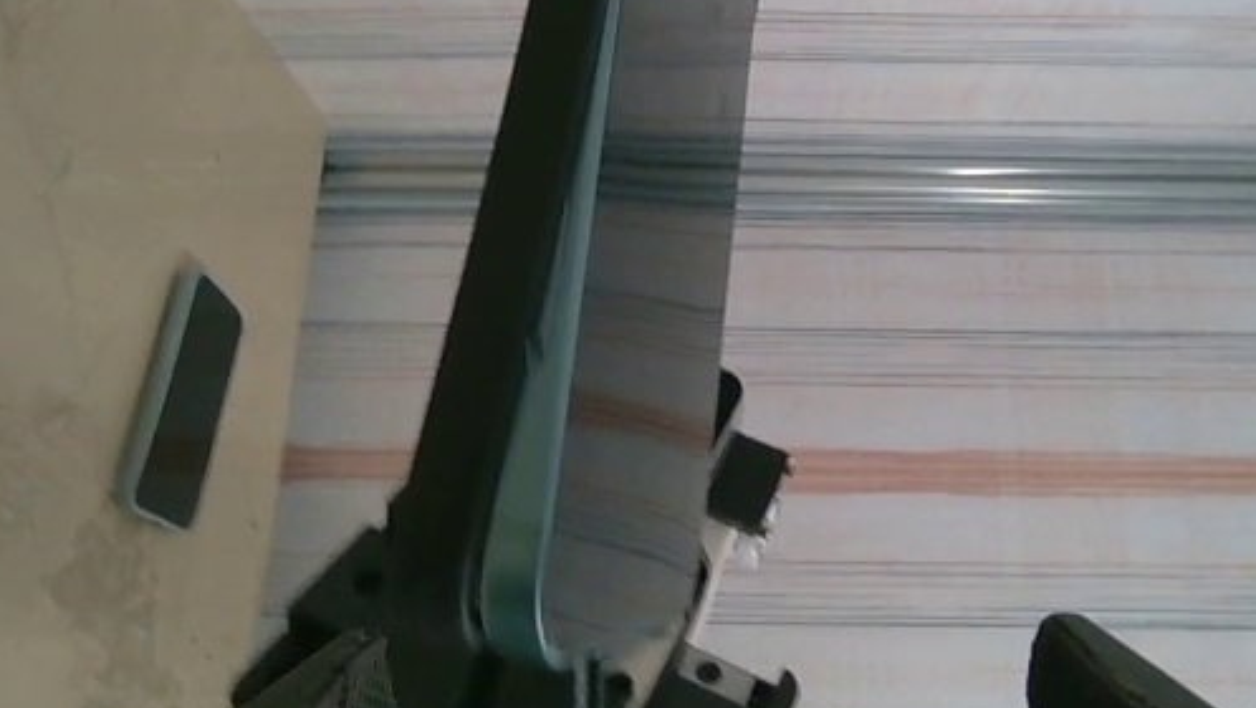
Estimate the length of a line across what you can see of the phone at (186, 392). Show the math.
Real span: about 14.8 cm
Opposite edges: (150, 519), (217, 286)
Span in the image = sqrt((217 - 150)^2 + (519 - 286)^2) = 242 px
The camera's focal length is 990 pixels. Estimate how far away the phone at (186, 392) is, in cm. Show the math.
Depth = focal length * real span / span in the image = 990 * 14.8 / 242 = 60.5 cm
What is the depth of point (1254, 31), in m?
0.67
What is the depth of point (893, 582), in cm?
78.1
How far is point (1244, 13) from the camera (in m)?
0.65
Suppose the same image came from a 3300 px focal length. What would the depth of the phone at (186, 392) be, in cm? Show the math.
Depth = focal length * real span / span in the image = 3300 * 14.8 / 242 = 201.8 cm
